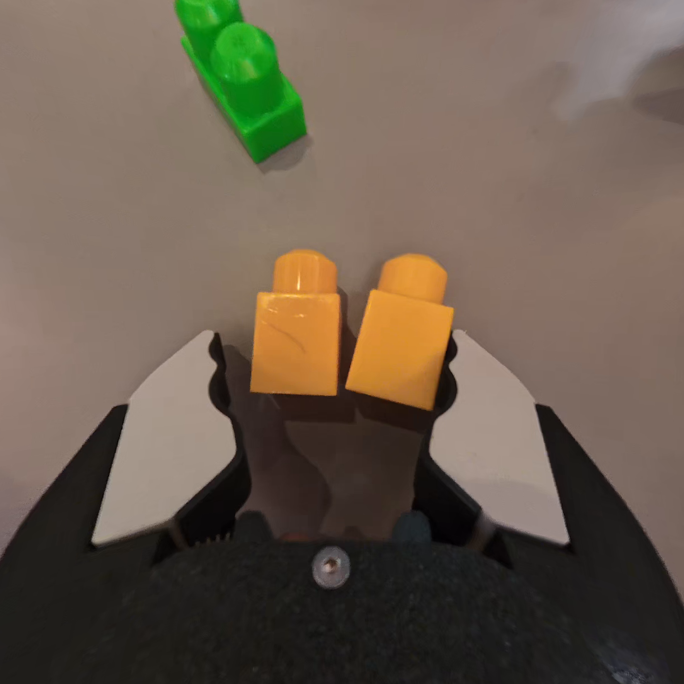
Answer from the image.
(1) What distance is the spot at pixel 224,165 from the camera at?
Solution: Roughly 16.3 cm.
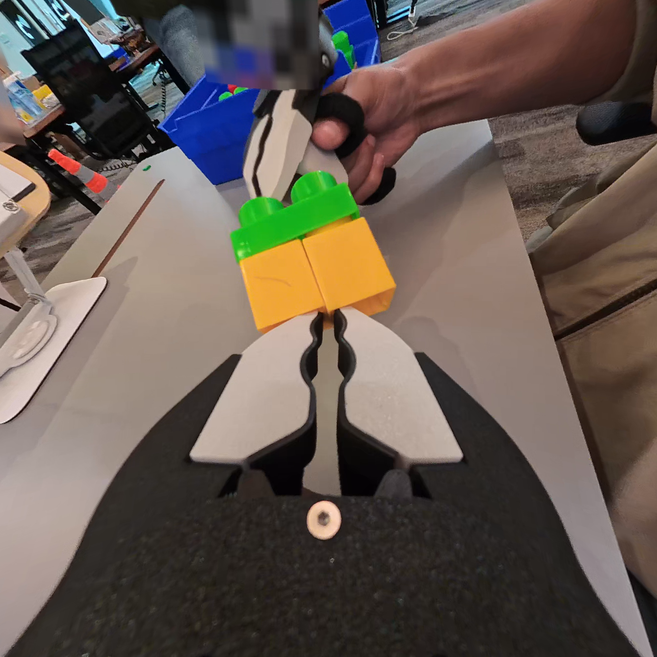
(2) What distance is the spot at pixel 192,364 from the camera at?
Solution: Roughly 27.5 cm.
